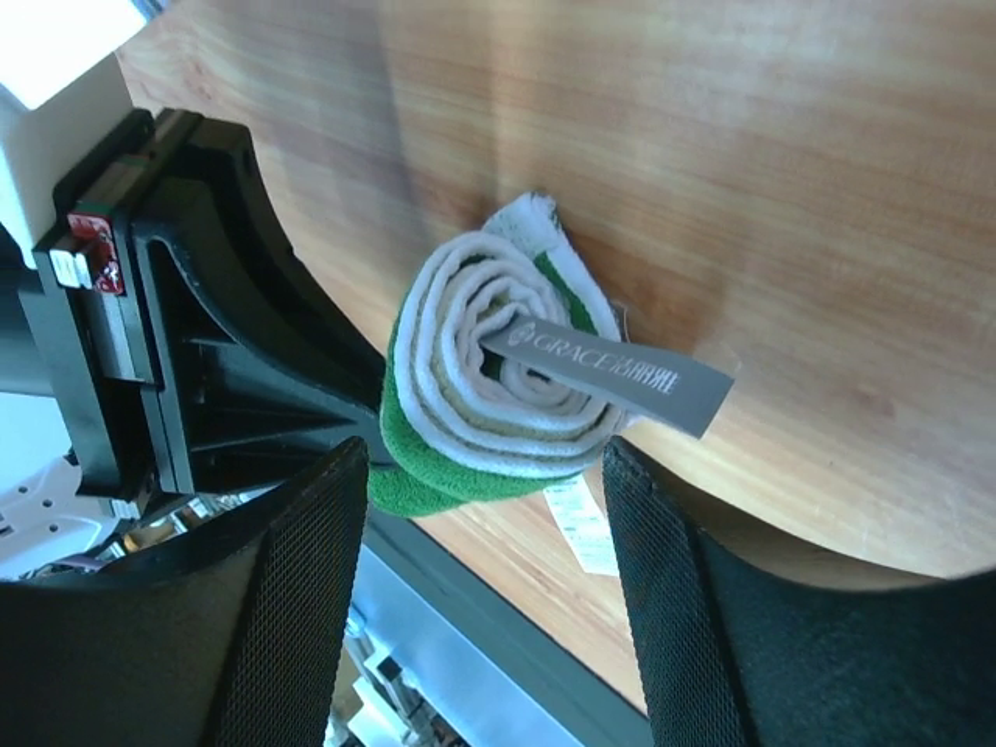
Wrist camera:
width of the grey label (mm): 13
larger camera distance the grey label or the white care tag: white care tag
